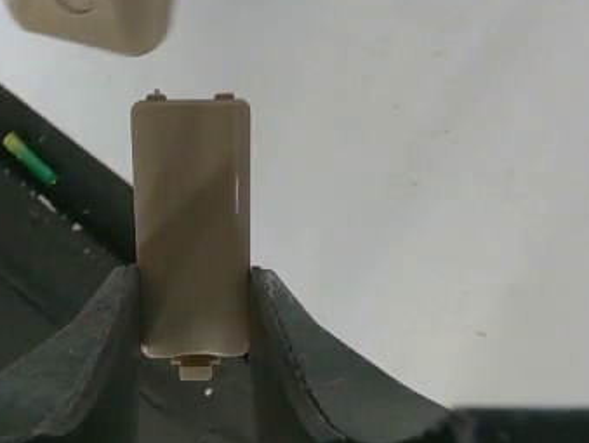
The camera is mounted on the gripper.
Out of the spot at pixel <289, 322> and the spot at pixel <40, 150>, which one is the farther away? the spot at pixel <40, 150>
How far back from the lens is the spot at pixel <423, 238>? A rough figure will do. 39 cm
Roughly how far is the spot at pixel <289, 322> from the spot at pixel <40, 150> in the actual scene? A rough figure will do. 36 cm
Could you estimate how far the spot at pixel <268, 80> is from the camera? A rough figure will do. 39 cm
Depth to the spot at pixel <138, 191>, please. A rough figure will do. 14 cm
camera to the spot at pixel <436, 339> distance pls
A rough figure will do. 40 cm
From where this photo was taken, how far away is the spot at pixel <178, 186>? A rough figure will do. 14 cm
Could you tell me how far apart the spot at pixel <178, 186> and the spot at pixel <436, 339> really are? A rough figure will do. 29 cm
